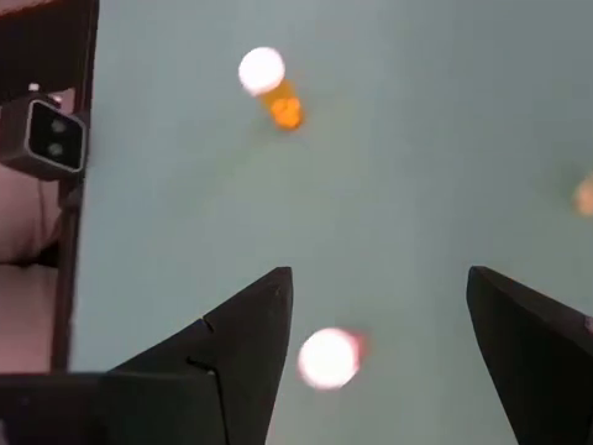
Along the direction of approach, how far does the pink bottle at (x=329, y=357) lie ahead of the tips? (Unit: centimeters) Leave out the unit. 5.9
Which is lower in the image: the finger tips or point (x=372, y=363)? point (x=372, y=363)
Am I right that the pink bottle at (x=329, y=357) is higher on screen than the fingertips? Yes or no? no
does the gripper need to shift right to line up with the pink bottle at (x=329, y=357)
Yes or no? no
